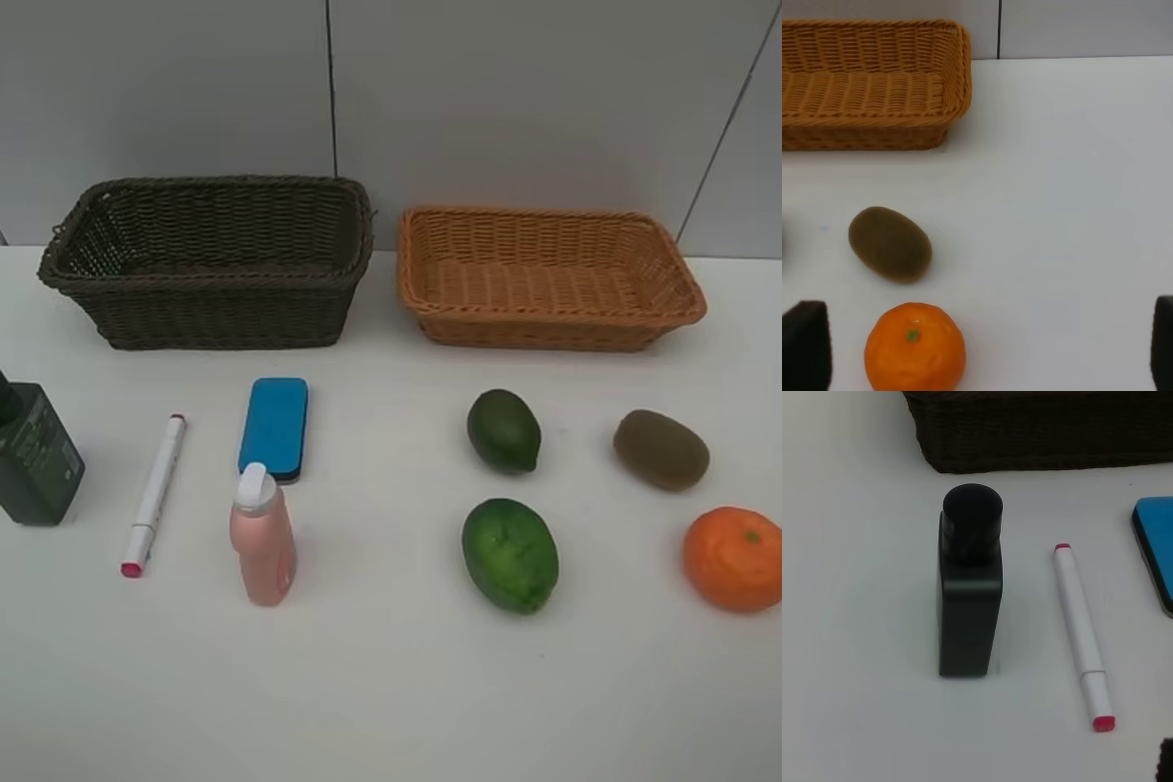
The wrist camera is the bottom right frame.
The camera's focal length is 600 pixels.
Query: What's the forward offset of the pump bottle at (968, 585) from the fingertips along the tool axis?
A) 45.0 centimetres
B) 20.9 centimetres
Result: B
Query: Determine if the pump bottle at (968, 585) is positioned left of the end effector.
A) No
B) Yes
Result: A
